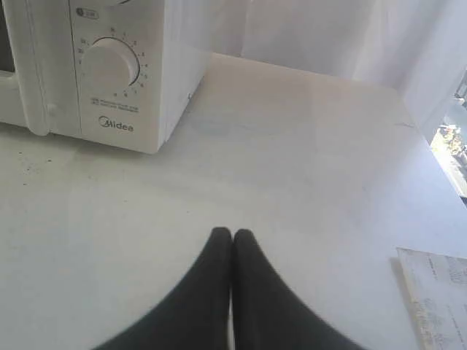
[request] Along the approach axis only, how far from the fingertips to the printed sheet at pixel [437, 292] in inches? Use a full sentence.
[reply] The forward distance from the fingertips along the gripper's axis to the printed sheet at pixel [437, 292] is 6.0 inches.
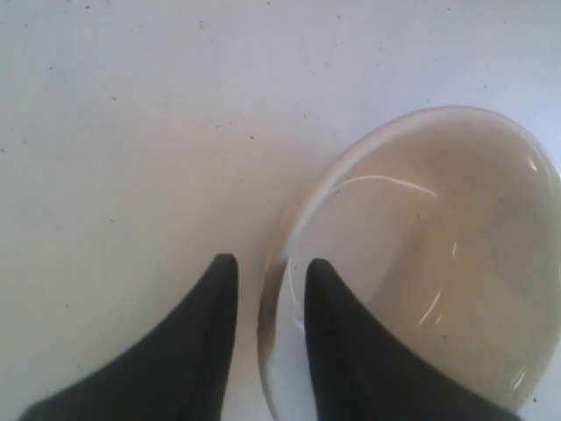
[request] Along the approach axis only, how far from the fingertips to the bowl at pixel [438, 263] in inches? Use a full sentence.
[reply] The forward distance from the fingertips along the gripper's axis to the bowl at pixel [438, 263] is 2.3 inches.
